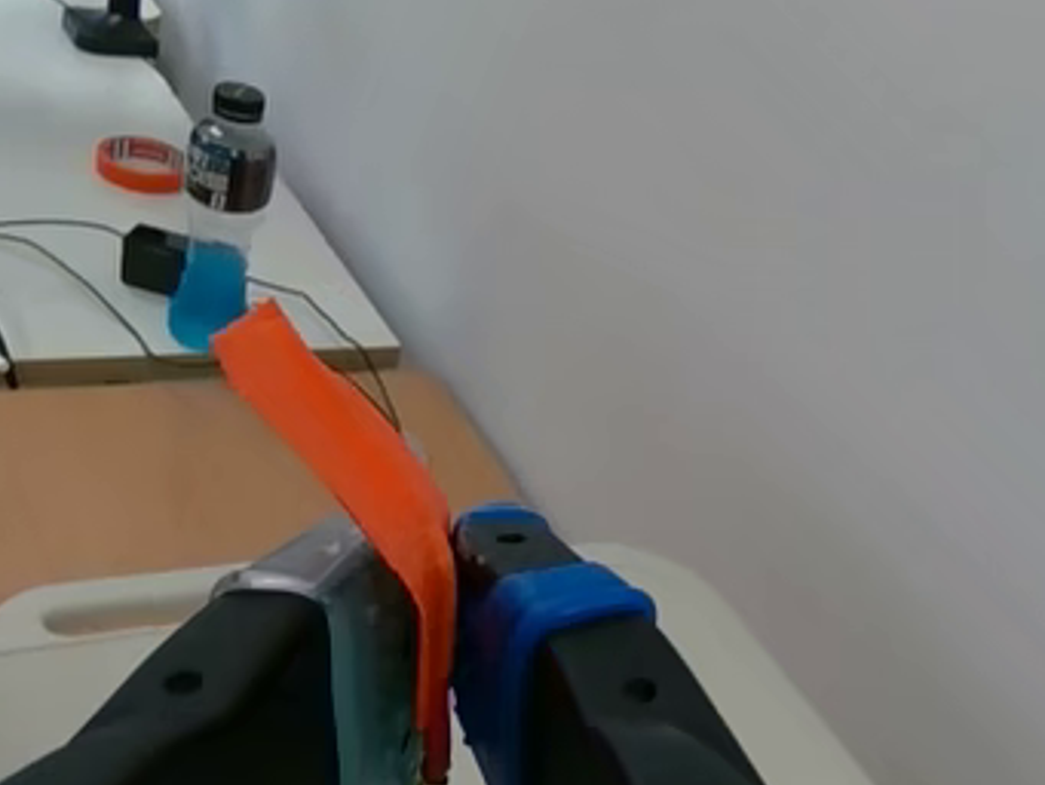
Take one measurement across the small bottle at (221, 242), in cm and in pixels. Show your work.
Actual size ≈ 21.2 cm
Endpoints: (211, 337), (239, 84)
Size in the image = sqrt((239 - 211)^2 + (337 - 84)^2) = 255 px
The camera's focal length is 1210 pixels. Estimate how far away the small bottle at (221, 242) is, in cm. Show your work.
Distance from the camera = focal length * actual size / size in the image = 1210 * 21.2 / 255 = 100.6 cm
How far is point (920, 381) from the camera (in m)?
0.671
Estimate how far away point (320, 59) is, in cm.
123.8
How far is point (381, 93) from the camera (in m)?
1.140
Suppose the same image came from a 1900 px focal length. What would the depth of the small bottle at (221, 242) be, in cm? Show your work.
Distance from the camera = focal length * actual size / size in the image = 1900 * 21.2 / 255 = 158.0 cm
